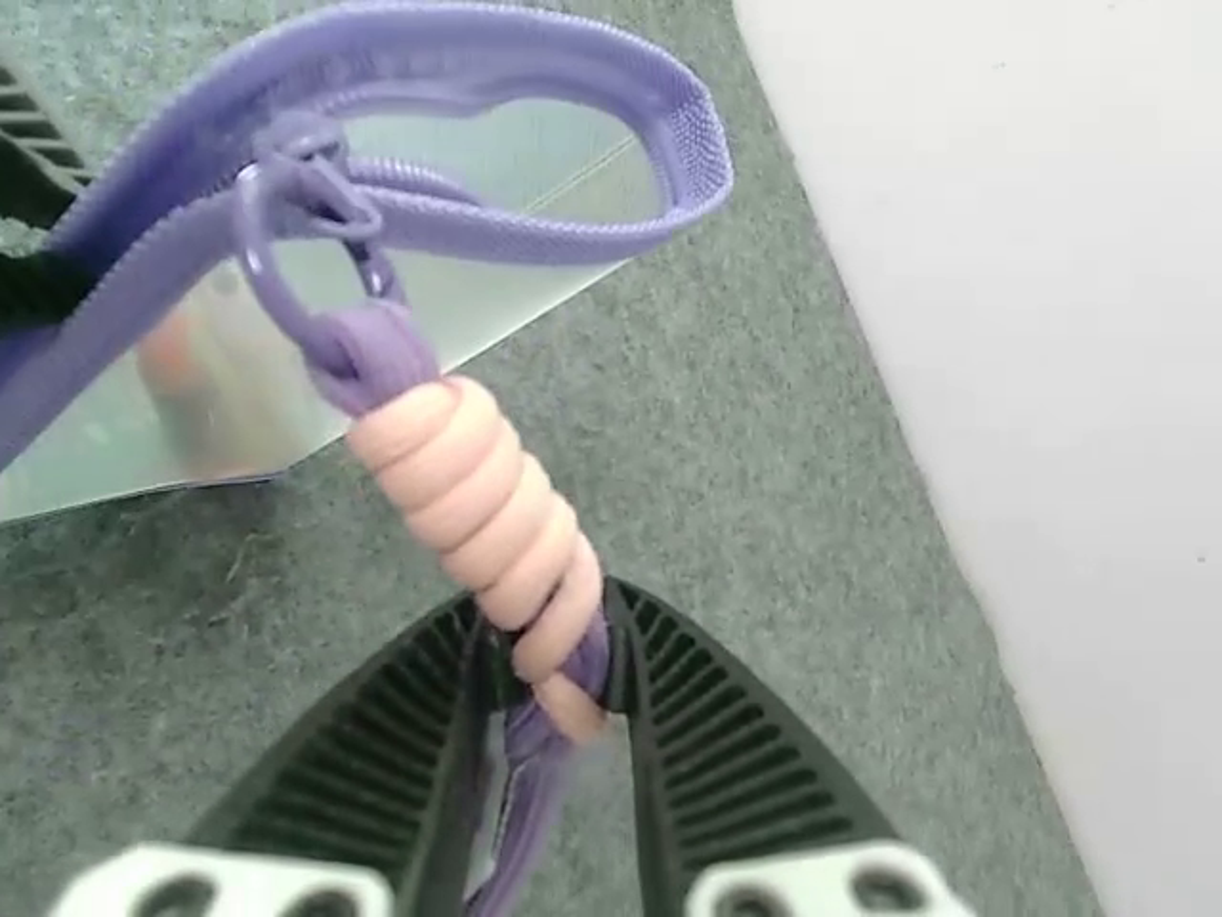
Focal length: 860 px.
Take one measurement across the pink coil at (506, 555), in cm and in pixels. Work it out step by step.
Physical size ≈ 1.6 cm
Edge pixels: (465, 585), (571, 510)
Apparent size = √((571 − 465)² + (585 − 510)²) = 130 px
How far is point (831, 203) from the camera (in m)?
0.516
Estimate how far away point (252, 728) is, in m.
0.295
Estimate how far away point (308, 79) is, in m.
0.116
